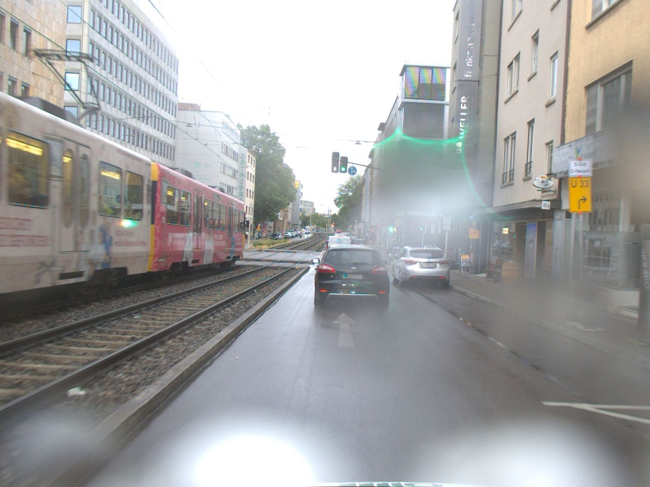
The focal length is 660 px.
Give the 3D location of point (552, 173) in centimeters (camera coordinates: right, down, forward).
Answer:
(632, -185, 1796)

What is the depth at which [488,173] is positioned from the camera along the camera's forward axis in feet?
97.9

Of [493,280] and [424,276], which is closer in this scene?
[424,276]

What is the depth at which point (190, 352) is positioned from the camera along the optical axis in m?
8.42

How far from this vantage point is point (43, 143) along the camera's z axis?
11.4m

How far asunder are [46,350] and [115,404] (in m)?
3.81

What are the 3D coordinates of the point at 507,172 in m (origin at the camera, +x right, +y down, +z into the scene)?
(7.83, -2.91, 27.81)

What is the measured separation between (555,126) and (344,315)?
9.98 metres

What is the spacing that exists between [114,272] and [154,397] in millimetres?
10741

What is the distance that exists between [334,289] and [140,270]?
5.69 metres

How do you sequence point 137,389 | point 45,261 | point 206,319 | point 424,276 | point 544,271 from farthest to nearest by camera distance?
point 424,276, point 544,271, point 206,319, point 45,261, point 137,389

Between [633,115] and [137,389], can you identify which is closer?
[137,389]

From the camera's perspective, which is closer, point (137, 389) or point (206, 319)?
point (137, 389)

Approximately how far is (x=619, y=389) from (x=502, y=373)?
134cm

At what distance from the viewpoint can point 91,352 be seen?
30.2 feet

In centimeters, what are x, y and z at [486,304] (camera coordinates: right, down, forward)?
(452, 162, 1811)

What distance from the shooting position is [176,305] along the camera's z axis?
16.0 m

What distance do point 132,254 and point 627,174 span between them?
1186 centimetres

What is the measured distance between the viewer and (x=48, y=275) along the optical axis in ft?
38.9

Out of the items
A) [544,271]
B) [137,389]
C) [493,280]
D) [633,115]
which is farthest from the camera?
[493,280]

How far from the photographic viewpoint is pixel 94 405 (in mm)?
6108

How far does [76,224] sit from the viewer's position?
12.9 m

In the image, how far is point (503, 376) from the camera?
7.88 m
